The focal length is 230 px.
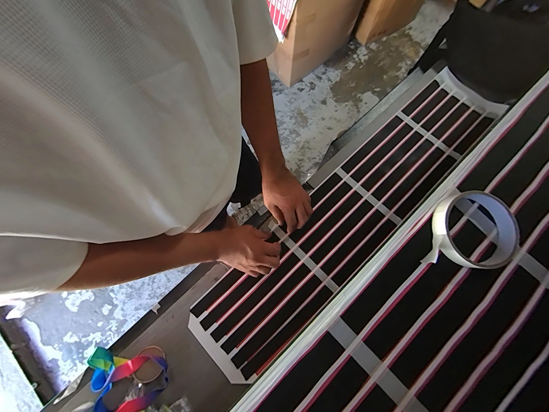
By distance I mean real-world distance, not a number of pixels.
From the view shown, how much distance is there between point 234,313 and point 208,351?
9.1 cm

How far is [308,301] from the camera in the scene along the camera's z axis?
1.783 feet

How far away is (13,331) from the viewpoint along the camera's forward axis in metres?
1.176

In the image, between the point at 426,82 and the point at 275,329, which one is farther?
the point at 426,82

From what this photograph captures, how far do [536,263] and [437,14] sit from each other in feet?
7.731

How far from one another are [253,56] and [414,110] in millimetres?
547

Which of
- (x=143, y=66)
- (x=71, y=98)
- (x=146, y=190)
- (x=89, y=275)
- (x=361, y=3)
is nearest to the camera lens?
(x=71, y=98)

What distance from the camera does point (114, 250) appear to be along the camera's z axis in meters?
0.327

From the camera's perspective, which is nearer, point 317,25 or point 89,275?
point 89,275

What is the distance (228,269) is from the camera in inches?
21.76

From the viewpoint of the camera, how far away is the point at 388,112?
681 mm

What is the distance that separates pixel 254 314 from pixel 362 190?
405 mm

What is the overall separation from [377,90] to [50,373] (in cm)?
251.5

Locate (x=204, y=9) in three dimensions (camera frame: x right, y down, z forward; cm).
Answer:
(-7.1, -20.2, 23.7)

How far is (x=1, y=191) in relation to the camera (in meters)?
0.179

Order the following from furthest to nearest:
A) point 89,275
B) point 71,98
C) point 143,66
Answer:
point 89,275
point 143,66
point 71,98

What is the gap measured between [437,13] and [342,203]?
2.216 meters

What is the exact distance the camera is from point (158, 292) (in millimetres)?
1263

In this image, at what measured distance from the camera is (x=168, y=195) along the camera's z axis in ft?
0.980

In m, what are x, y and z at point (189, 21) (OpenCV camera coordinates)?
(-0.080, -0.174, 0.218)

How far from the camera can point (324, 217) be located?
1.934 ft

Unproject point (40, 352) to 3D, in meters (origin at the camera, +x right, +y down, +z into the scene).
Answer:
(-1.186, 0.743, 1.170)

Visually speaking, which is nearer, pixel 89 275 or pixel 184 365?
pixel 89 275
